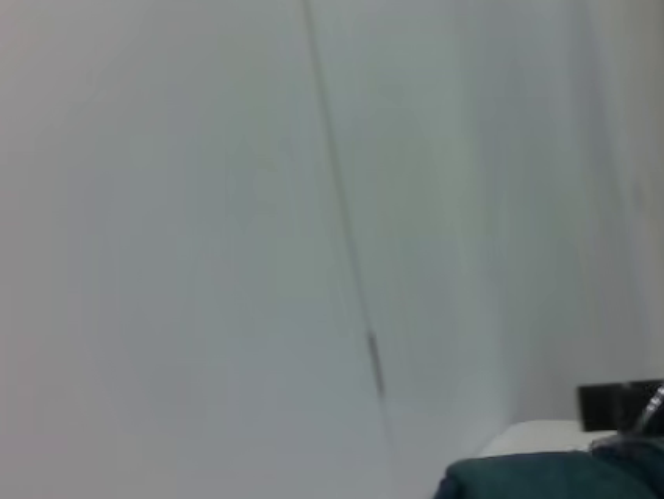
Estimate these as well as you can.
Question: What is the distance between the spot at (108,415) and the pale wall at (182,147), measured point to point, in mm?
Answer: 137 mm

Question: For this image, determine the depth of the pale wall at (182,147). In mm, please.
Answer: 479 mm

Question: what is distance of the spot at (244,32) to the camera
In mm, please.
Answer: 531 mm

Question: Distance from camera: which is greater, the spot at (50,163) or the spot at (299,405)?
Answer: the spot at (299,405)

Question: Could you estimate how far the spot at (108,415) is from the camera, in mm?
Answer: 427 mm

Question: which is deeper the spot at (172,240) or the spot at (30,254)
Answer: the spot at (172,240)

